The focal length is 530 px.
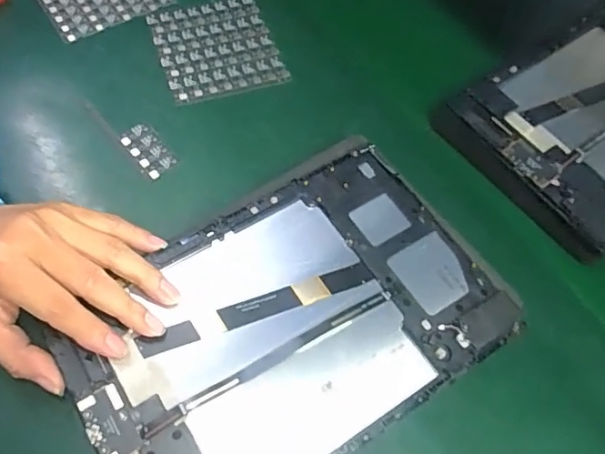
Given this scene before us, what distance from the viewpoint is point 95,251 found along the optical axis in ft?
0.923

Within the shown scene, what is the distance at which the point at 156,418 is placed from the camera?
267 mm

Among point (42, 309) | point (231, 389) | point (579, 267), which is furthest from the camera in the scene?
point (579, 267)

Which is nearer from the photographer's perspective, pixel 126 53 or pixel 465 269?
pixel 465 269

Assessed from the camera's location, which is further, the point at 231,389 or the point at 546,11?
the point at 546,11

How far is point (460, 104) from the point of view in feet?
1.368

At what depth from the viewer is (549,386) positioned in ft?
1.140

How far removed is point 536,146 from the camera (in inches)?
15.96

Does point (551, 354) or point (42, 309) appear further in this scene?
point (551, 354)

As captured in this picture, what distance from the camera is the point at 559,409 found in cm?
34.2

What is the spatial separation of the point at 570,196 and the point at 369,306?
17.0 centimetres

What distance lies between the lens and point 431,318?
1.053 ft

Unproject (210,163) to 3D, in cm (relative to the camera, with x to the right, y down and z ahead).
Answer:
(-6.9, -4.6, 38.1)

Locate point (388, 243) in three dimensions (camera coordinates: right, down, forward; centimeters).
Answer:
(5.0, 1.0, 33.9)

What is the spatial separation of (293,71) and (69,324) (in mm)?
269

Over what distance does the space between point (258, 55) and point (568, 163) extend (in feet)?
0.785

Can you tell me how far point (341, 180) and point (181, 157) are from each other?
0.117 metres

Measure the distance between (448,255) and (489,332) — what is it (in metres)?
0.051

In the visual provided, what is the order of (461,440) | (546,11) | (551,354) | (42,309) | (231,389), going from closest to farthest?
1. (42,309)
2. (231,389)
3. (461,440)
4. (551,354)
5. (546,11)

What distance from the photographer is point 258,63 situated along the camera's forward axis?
42.8 cm

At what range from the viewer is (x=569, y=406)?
34.4 centimetres

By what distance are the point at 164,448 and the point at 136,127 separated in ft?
0.742

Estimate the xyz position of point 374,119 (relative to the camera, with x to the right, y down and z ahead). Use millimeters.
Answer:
(51, -82, 419)
